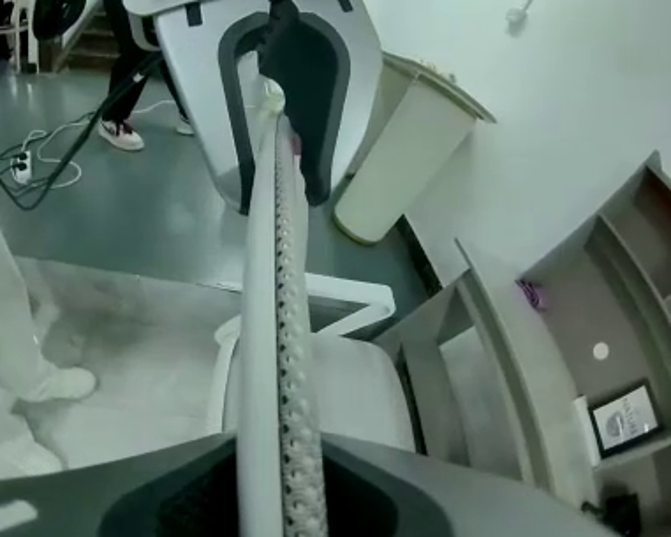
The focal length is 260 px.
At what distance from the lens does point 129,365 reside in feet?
2.23

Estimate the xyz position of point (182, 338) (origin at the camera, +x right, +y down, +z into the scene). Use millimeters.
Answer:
(-551, 253, 838)

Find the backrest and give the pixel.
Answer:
[284, 305]

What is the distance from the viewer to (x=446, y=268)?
1.30 meters

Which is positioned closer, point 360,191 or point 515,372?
point 515,372

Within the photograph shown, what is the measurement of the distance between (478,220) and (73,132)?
78.32 inches

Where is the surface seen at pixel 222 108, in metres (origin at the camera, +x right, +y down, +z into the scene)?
(-0.043, -0.067, 0.095)

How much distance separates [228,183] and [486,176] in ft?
4.46

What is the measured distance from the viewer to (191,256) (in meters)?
0.81

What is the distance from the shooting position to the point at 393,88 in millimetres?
1406

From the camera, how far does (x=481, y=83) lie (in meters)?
1.23

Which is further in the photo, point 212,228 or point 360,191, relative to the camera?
point 360,191

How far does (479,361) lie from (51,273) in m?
1.56

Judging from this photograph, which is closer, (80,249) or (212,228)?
(80,249)

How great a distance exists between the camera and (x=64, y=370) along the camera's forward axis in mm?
508

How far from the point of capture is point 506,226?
106.5 centimetres

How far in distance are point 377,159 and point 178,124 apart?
3.704 feet

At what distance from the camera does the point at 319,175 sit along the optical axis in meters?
0.13
